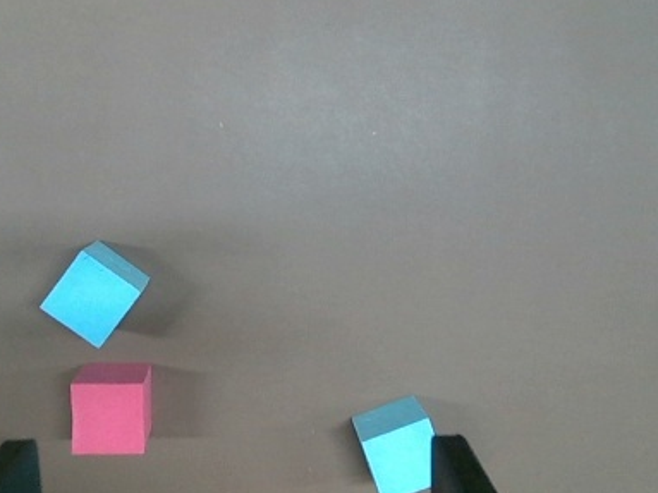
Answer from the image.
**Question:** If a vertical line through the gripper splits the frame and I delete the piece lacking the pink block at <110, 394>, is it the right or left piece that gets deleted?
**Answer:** right

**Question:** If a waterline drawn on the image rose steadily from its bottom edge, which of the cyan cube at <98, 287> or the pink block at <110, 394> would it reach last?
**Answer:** the cyan cube

